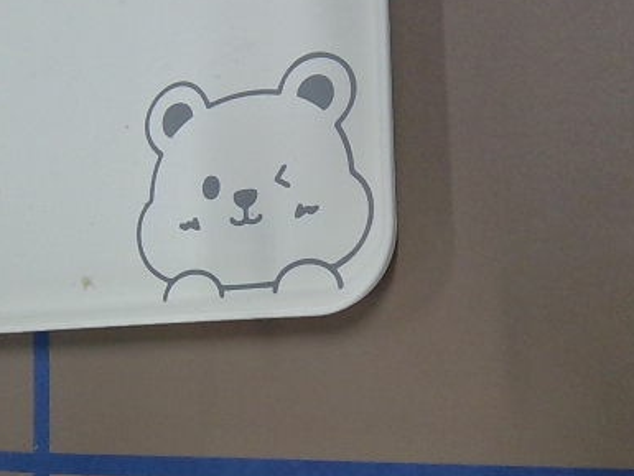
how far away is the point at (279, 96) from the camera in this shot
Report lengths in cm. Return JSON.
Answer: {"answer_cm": 33.7}
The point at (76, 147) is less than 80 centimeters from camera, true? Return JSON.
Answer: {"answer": true}
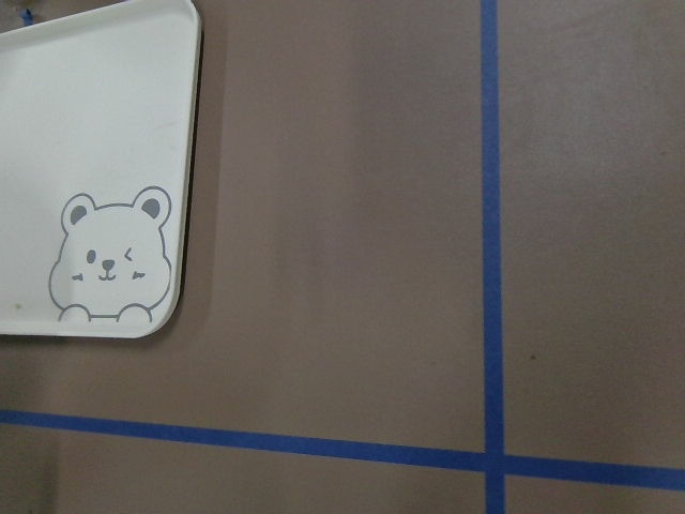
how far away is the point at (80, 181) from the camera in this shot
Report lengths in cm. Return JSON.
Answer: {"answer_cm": 39.9}
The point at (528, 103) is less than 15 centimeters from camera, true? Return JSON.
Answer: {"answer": false}
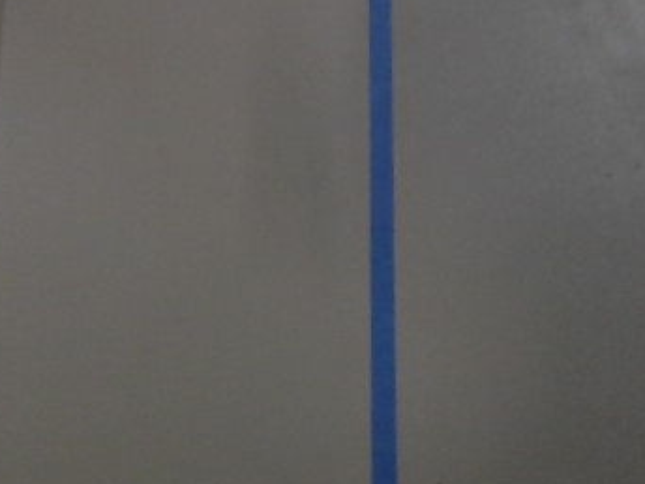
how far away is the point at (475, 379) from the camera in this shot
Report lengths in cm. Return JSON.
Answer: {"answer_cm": 32.7}
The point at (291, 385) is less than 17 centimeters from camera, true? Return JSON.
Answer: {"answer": false}
